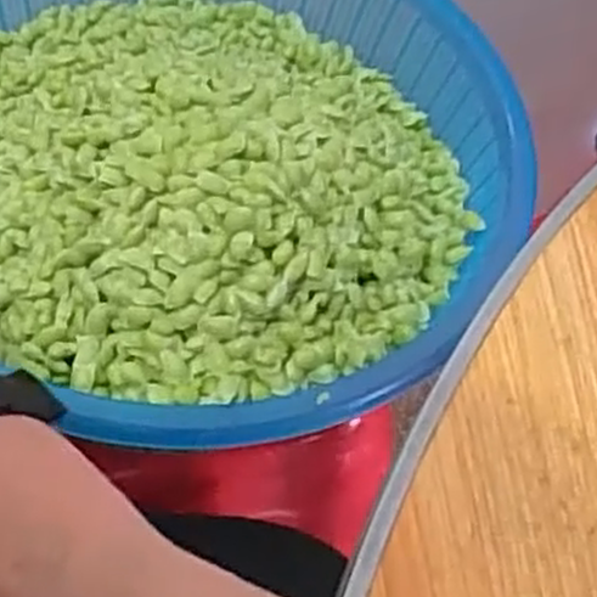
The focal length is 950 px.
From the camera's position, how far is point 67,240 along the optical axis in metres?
0.48

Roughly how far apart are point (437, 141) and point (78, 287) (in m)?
0.28

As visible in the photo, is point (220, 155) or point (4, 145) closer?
point (220, 155)

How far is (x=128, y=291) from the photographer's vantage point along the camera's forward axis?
45.5cm

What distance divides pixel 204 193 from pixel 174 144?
0.141 feet

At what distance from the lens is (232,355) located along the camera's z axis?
45.7cm

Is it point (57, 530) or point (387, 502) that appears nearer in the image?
point (57, 530)

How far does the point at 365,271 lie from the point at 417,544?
0.23 meters

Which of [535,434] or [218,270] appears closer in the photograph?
[535,434]

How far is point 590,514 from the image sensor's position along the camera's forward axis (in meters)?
0.31

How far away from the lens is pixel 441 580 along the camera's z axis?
0.29 metres

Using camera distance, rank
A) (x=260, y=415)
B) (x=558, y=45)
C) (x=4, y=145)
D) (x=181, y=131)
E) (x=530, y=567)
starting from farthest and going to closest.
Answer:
1. (x=558, y=45)
2. (x=4, y=145)
3. (x=181, y=131)
4. (x=260, y=415)
5. (x=530, y=567)

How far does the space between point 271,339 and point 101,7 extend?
1.076 ft

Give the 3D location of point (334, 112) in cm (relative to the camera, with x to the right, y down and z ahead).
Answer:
(2.0, -11.1, 56.9)

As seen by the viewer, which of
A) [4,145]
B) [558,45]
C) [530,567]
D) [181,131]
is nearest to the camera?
[530,567]

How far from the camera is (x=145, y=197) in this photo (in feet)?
1.54

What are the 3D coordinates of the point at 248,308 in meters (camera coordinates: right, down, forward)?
(-0.025, 0.004, 0.458)

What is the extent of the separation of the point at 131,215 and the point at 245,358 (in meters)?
0.09

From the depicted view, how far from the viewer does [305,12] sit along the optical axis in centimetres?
69.1

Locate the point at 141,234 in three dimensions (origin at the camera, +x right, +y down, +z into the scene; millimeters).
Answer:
(-79, -32, 465)

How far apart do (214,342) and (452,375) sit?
161mm

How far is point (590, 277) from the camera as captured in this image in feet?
1.18

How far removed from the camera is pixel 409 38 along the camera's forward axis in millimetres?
653
